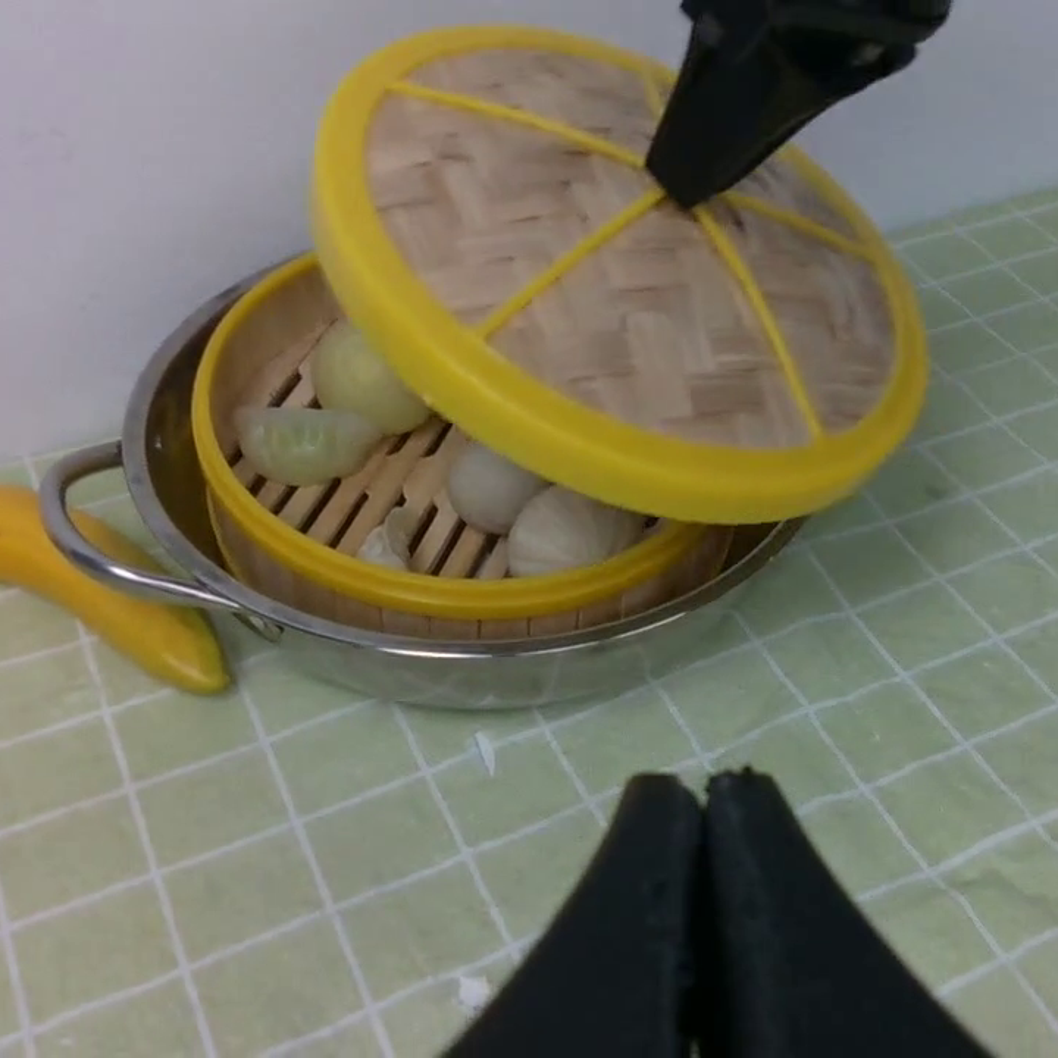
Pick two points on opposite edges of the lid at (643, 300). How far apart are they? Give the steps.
True size ≈ 19.9 cm
Edge pixels: (330, 100), (886, 455)
Apparent size = √((886 - 330)² + (455 - 100)²) = 660 px
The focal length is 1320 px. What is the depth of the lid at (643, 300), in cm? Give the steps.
Distance = focal length · true size / apparent size = 1320 · 19.9 / 660 = 39.8 cm
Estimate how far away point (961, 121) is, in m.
0.759
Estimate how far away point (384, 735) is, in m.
0.487
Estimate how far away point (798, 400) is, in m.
0.412
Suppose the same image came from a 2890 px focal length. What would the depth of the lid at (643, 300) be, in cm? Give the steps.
Distance = focal length · true size / apparent size = 2890 · 19.9 / 660 = 87.1 cm
